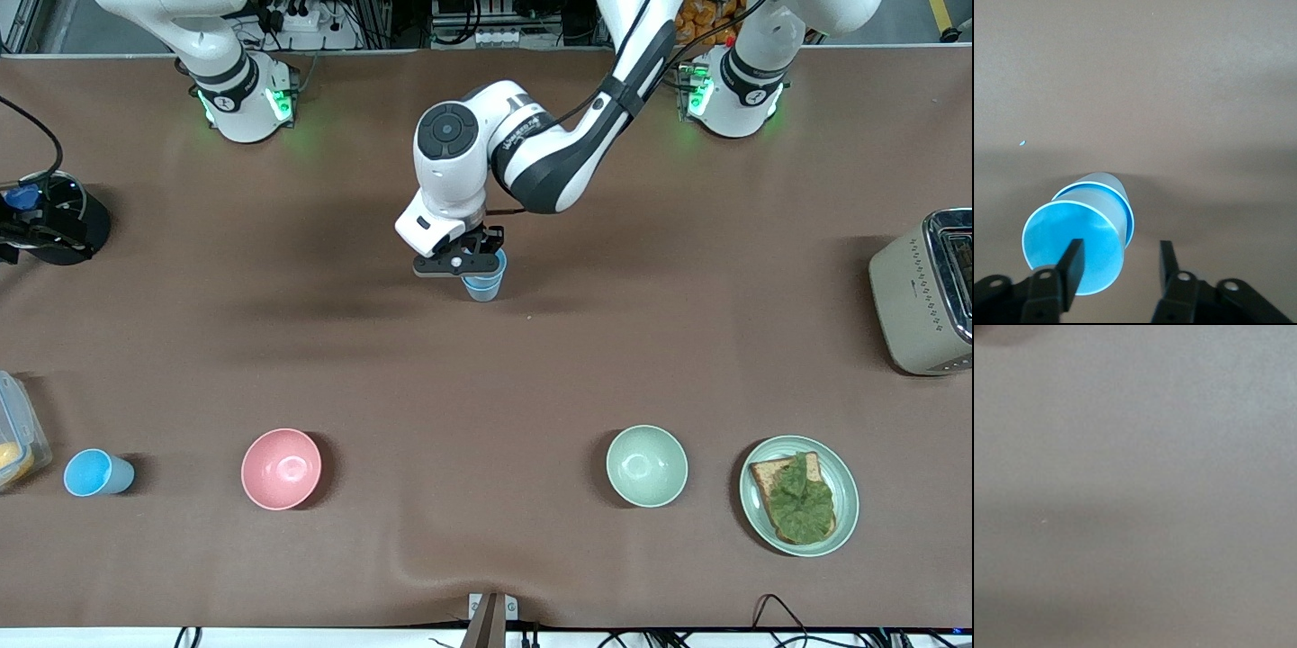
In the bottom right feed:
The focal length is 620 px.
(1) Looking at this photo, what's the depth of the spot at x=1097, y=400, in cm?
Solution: 53.9 centimeters
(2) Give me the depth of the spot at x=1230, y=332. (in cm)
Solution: 52.8 centimeters
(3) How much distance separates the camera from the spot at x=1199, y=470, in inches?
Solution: 21.2 inches
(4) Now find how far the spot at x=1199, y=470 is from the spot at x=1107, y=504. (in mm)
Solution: 86 millimeters
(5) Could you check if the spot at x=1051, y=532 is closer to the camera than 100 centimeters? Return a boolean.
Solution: true
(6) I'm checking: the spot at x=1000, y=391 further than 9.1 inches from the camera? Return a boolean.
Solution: true
